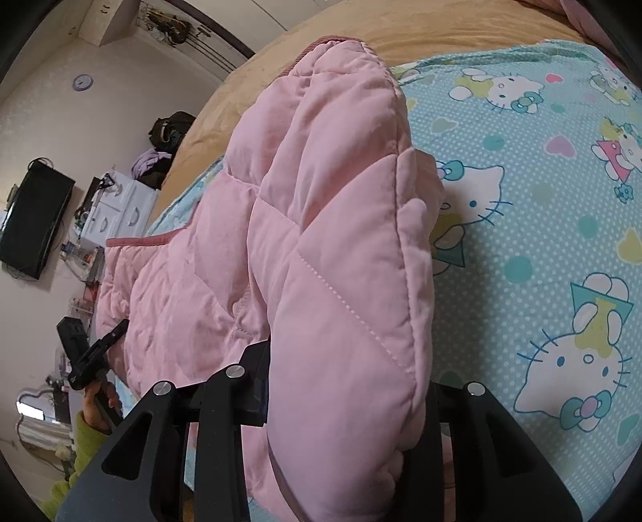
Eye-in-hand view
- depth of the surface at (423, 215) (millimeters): 69
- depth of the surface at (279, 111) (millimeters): 127
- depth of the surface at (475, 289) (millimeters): 105
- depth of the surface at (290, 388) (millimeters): 63
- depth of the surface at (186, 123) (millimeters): 1712
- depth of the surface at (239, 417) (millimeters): 63
